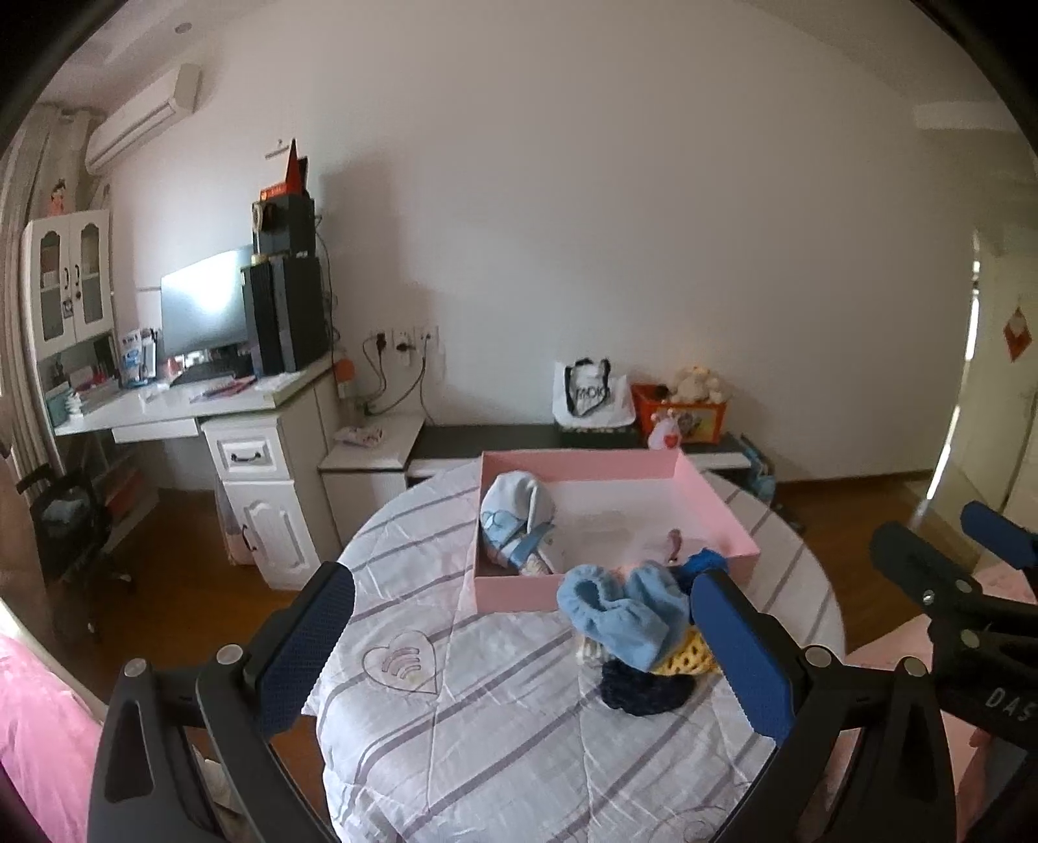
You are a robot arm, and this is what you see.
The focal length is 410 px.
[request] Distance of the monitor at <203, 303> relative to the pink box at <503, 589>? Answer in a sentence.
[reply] The vector from the pink box at <503, 589> to the monitor at <203, 303> has a length of 74.9 inches.
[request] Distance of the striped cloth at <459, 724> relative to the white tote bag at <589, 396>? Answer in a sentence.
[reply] The vector from the white tote bag at <589, 396> to the striped cloth at <459, 724> has a length of 53.8 inches.
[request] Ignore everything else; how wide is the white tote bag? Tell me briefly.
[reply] Edge to edge, the white tote bag spans 11.7 inches.
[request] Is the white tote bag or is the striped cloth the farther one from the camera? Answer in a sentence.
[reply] Of the two, the white tote bag and the striped cloth, the farther is the white tote bag.
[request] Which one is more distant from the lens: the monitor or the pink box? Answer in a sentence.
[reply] In this photo, of the monitor and the pink box, the more distant one is the monitor.
